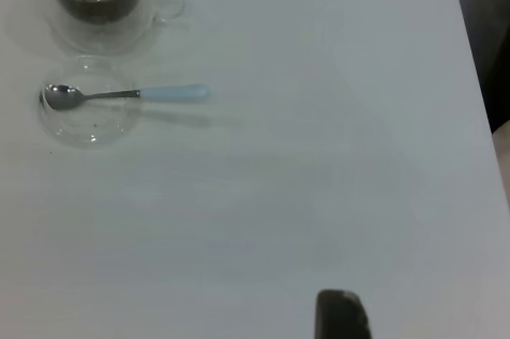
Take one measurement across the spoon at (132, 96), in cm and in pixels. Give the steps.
Actual size ~ 13.7 cm
Edges: (44, 96), (207, 97)
Apparent size = sqrt((207 - 44)**2 + (97 - 96)**2) = 163 px
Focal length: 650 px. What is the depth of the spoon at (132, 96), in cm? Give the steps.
Depth = focal length * actual size / apparent size = 650 * 13.7 / 163 = 54.6 cm
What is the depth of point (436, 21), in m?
0.64
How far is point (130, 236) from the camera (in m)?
0.49
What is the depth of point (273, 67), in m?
0.59
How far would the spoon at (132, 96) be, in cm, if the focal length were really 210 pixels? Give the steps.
Depth = focal length * actual size / apparent size = 210 * 13.7 / 163 = 17.7 cm
